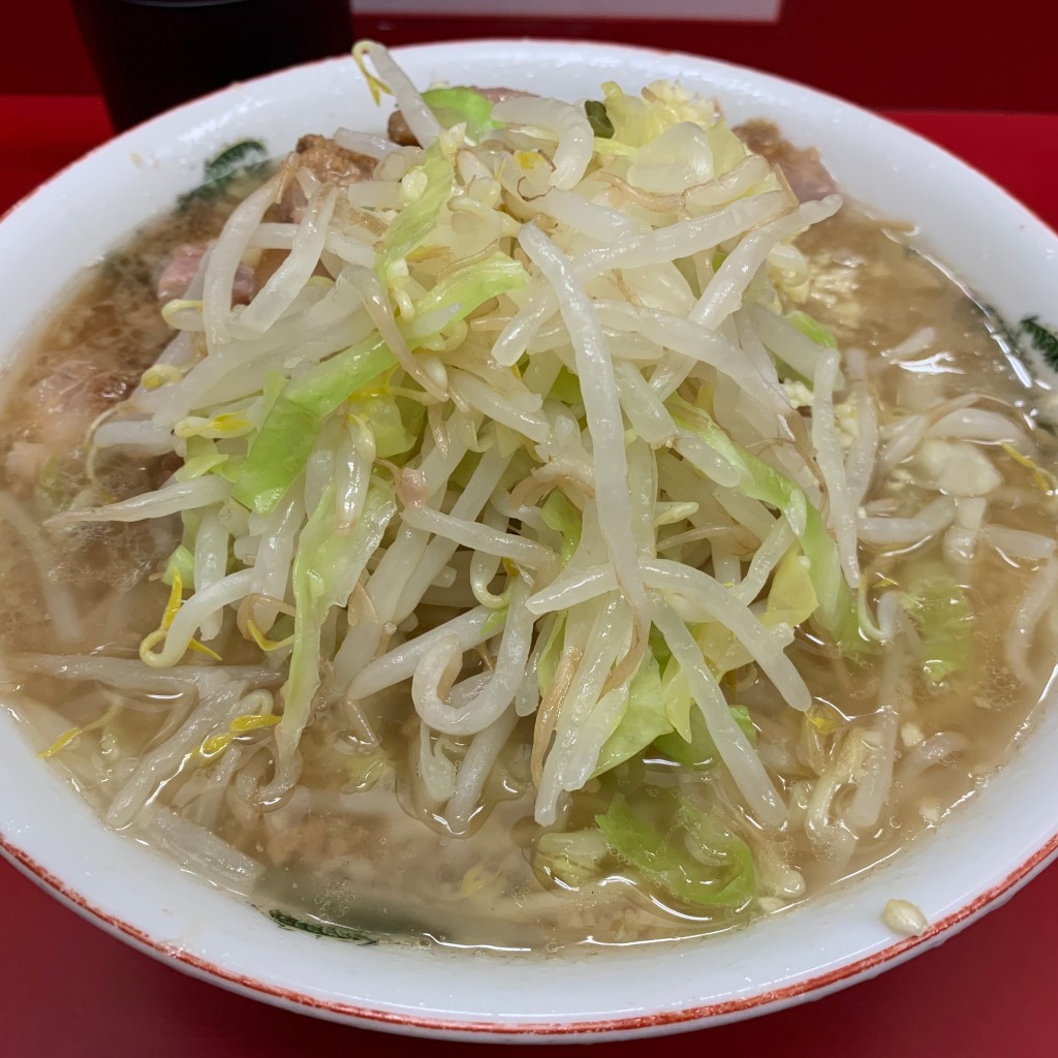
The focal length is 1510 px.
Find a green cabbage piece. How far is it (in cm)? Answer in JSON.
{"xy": [351, 378], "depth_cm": 27.1}
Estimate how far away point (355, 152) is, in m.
0.358
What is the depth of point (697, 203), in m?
0.283
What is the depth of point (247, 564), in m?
0.293
